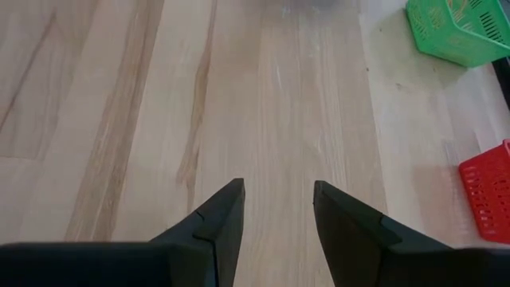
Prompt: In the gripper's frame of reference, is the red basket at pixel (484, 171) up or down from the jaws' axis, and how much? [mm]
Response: 72 mm down

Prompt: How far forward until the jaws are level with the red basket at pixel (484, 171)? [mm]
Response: ~161 mm

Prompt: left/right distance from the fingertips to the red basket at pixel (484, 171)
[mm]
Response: 242 mm to the right

